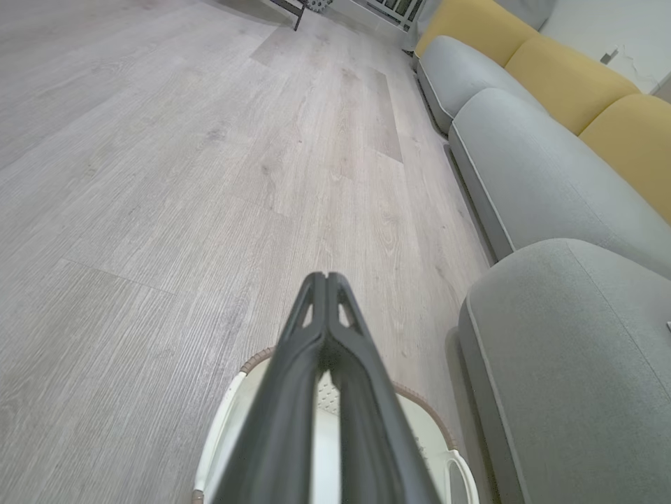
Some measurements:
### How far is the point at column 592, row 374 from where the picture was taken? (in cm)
45.4 cm

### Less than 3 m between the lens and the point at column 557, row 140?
Yes

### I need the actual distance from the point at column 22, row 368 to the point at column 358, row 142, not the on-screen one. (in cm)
116.4 cm

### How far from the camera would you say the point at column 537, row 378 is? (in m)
0.519 m

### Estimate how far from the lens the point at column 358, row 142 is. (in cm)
131.1 cm

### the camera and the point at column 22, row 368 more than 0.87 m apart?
No

